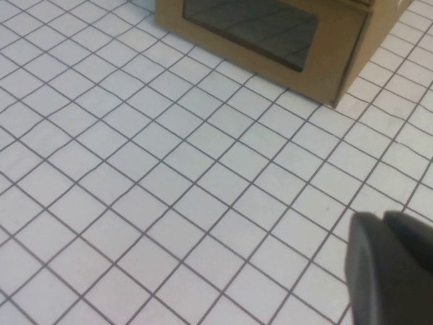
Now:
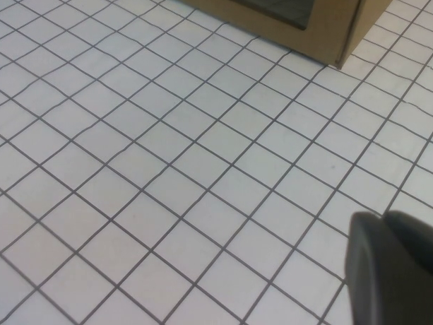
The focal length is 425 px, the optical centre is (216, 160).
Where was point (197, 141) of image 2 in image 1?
[197, 183]
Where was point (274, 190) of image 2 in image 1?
[271, 233]
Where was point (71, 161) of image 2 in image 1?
[76, 204]
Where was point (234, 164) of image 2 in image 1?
[232, 207]
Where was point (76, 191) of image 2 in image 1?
[81, 235]
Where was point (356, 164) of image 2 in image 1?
[349, 207]
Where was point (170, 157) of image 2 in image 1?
[171, 199]
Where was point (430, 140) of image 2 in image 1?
[421, 182]
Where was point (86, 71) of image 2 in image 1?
[90, 111]
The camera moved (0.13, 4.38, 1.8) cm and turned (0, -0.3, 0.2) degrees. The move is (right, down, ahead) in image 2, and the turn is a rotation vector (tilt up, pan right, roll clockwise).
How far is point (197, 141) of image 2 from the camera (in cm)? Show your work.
Match in image 1: (197, 183)
Lens distortion: small
Without the rotation = (197, 183) rotated by (0, 0.3, -0.2) degrees = (199, 183)
Shift in y = 183 - 141 = 42 px
Pixels from centre = 183 - 160 = 23 px
Depth = (focal length · move down - pixels from centre · move ahead) / shift = (425 · 4.38 - 23 · 1.8) / 42 = (1861.5 - 41.4) / 42 = 1820.1 / 42 = 43.3 cm
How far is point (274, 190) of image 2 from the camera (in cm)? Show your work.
Match in image 1: (271, 233)
Lens distortion: small
Without the rotation = (271, 233) rotated by (0, 0.3, -0.2) degrees = (274, 233)
Shift in y = 233 - 190 = 43 px
Pixels from centre = 233 - 160 = 73 px
Depth = (focal length · move down - pixels from centre · move ahead) / shift = (425 · 4.38 - 73 · 1.8) / 43 = (1861.5 - 131.4) / 43 = 1730.1 / 43 = 40.2 cm
